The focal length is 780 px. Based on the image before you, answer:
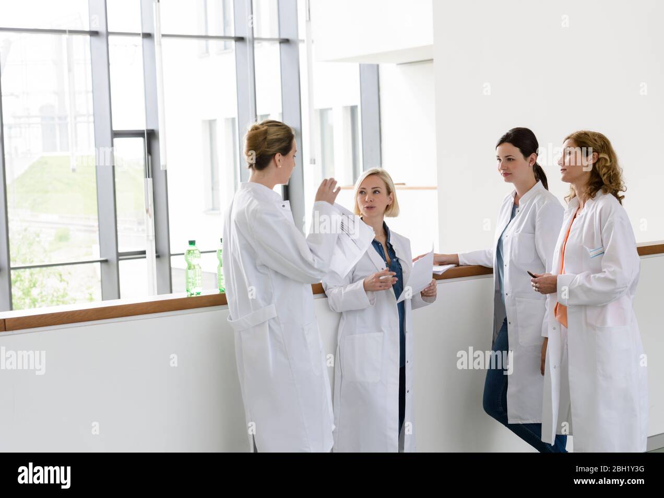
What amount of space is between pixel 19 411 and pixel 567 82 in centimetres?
407

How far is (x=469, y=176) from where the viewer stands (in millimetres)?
5775

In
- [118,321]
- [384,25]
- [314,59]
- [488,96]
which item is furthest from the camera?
[314,59]

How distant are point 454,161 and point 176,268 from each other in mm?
3602

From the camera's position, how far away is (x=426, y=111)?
842 cm

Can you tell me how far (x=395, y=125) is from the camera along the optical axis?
8.90 metres

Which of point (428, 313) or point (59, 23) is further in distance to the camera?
point (59, 23)

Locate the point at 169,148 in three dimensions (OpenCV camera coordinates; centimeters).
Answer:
(-177, -110, 850)

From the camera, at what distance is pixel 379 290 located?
9.30 ft

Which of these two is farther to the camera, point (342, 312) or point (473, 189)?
point (473, 189)

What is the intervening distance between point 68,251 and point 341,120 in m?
3.64

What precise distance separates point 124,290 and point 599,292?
594 cm

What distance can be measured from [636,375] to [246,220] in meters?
1.57

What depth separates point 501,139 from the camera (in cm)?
312

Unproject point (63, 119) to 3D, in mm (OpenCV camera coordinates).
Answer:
(-2596, -1256, 7548)

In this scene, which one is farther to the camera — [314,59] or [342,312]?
[314,59]

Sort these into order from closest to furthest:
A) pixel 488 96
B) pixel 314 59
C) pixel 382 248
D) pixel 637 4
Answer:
pixel 382 248
pixel 637 4
pixel 488 96
pixel 314 59

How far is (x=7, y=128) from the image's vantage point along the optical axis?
7.25 metres

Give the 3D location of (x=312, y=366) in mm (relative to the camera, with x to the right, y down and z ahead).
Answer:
(-63, 390, 2584)

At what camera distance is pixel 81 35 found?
7.48 metres

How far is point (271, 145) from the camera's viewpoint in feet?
8.53

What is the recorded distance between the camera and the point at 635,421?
290 cm

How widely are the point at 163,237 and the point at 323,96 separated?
9.50 feet
